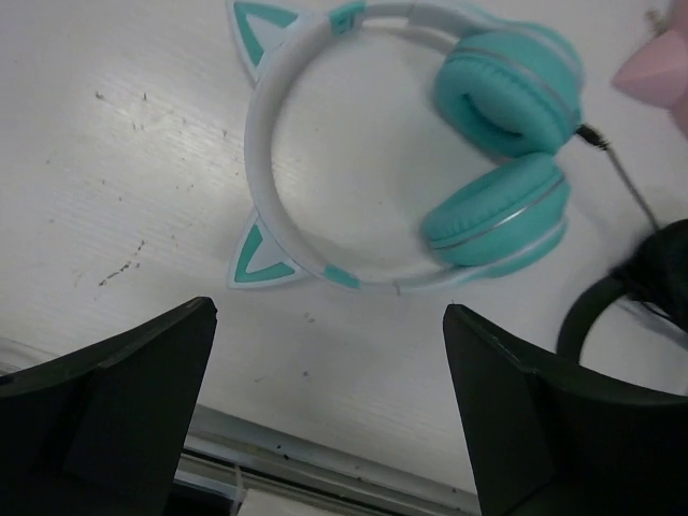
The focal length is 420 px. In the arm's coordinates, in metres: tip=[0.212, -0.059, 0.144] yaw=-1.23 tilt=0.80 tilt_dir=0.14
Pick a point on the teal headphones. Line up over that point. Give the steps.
Teal headphones: at (510, 80)
Going straight down, the gripper lands at: (297, 271)
Error right in the picture ≈ 0.109 m
Error up in the picture ≈ 0.108 m
Picture right, in the arm's axes = (cos(yaw), sin(yaw)) = (cos(-1.23), sin(-1.23)) = (0.334, -0.942)
Picture up, in the arm's axes = (-sin(yaw), cos(yaw)) = (0.942, 0.334)
Move = error right × picture right + error up × picture up = 0.109 × (0.334, -0.942) + 0.108 × (0.942, 0.334) = (0.138, -0.067) m
New position = tip + move = (0.212, -0.059) + (0.138, -0.067) = (0.350, -0.126) m
Distance to move = √(0.138² + (-0.067)²) = 0.153 m
Lined up to begin with (within 0.02 m)? 0.153 ≥ 0.02, so no
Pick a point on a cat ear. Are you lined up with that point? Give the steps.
Cat ear: at (261, 266)
Going straight down, the gripper lands at: (297, 271)
Error right in the picture ≈ -0.021 m
Error up in the picture ≈ 0.003 m
Picture right, in the arm's axes = (cos(yaw), sin(yaw)) = (cos(-1.23), sin(-1.23)) = (0.334, -0.942)
Picture up, in the arm's axes = (-sin(yaw), cos(yaw)) = (0.942, 0.334)
Move = error right × picture right + error up × picture up = -0.021 × (0.334, -0.942) + 0.003 × (0.942, 0.334) = (-0.004, 0.021) m
New position = tip + move = (0.212, -0.059) + (-0.004, 0.021) = (0.208, -0.038) m
Distance to move = √((-0.004)² + 0.021²) = 0.021 m
Lined up (within 0.02 m)? 0.021 ≥ 0.02, so no
